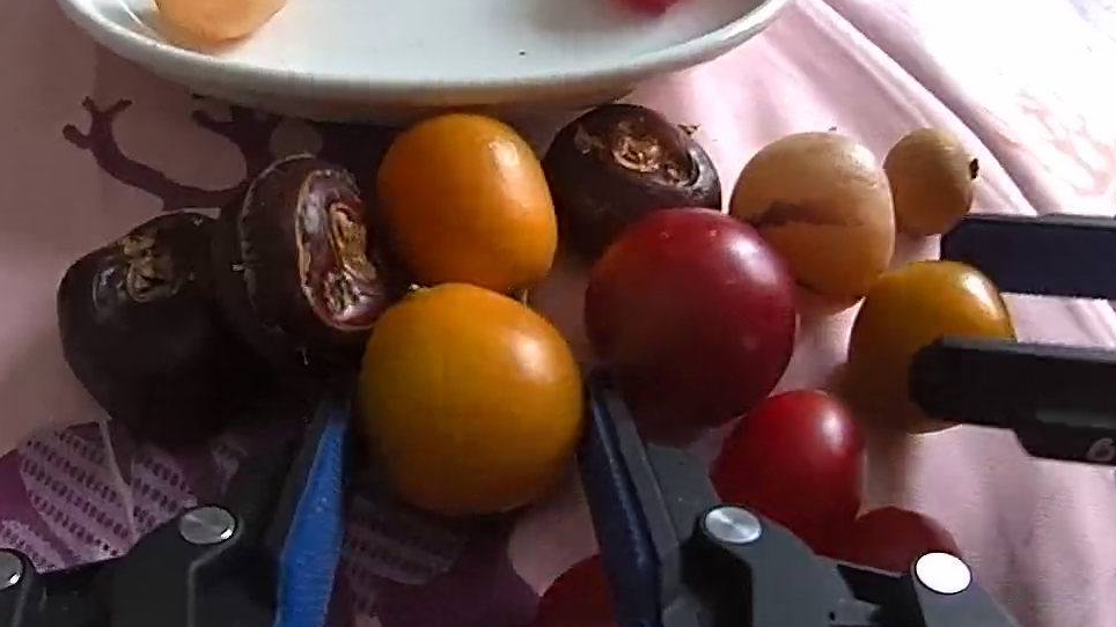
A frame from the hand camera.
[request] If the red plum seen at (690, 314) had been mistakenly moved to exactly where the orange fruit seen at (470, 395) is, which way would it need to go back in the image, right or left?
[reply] right
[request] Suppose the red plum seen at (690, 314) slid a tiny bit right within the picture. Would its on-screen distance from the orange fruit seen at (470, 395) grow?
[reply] yes
